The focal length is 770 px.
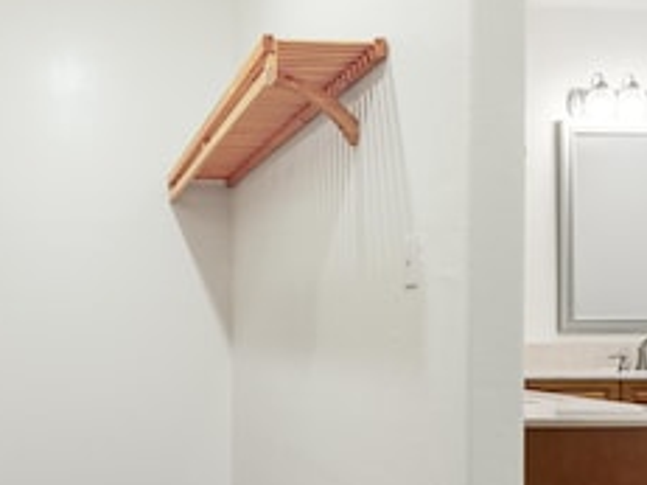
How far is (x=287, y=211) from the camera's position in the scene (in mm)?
3019

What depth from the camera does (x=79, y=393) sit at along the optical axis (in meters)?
3.64

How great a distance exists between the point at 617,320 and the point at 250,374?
1977 mm

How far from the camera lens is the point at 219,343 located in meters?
3.91

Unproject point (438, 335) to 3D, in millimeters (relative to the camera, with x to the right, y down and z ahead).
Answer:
(228, 204, 1778)

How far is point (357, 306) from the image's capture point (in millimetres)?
2272

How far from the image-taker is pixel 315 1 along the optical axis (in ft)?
9.02

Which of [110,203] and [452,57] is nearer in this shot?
[452,57]

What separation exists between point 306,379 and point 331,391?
0.28 meters

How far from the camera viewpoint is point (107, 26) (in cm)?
385

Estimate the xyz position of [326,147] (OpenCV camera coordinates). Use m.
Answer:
(-0.01, -0.30, 2.62)

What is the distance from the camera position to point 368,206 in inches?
87.4

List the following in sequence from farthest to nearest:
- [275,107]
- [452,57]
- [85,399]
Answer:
[85,399]
[275,107]
[452,57]

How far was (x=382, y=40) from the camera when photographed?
6.97 ft

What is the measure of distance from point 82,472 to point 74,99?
1.87m

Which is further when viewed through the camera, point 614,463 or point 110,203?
point 110,203

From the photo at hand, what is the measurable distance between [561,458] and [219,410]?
2266 mm

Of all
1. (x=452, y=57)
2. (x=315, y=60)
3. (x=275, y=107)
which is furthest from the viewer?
(x=275, y=107)

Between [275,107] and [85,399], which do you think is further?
[85,399]

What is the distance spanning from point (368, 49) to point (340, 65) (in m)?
0.13

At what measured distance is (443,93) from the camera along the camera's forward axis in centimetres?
181

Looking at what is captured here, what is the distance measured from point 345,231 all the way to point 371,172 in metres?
0.24

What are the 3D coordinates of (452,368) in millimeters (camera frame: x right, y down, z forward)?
(248, 266, 1710)
